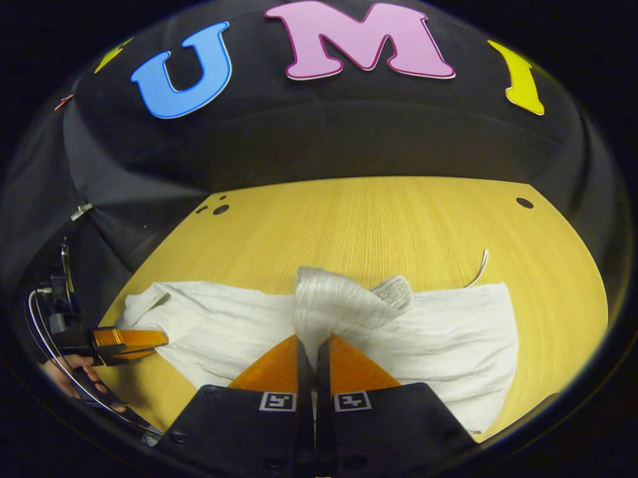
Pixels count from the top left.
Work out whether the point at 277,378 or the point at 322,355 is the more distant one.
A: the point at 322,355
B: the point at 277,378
A: the point at 322,355
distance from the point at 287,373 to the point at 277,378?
6mm
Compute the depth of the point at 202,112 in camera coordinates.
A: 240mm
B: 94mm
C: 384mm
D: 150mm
C: 384mm
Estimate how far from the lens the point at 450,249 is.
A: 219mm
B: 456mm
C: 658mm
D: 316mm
D: 316mm
